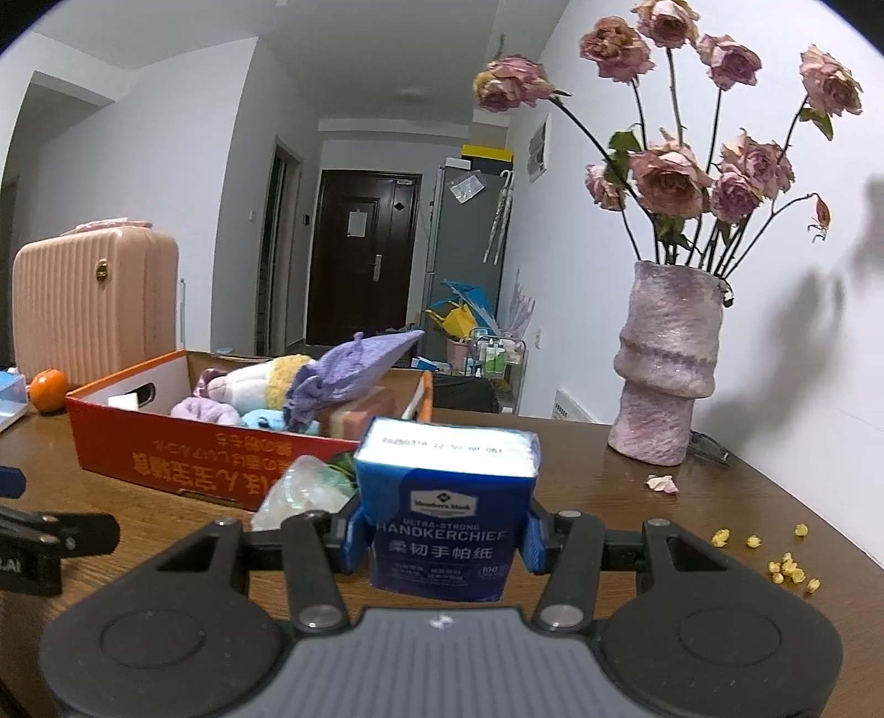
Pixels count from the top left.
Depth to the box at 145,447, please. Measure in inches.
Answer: 10.3
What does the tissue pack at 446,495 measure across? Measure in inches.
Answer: 1.8
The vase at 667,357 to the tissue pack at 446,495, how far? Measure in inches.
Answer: 16.0
